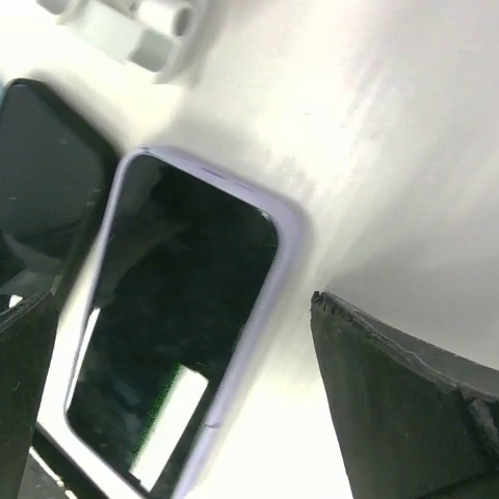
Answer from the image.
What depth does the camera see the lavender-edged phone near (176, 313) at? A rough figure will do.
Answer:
Approx. 18 cm
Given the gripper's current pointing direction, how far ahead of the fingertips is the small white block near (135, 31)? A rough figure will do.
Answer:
Approx. 8 cm
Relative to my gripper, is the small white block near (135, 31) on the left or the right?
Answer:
Left
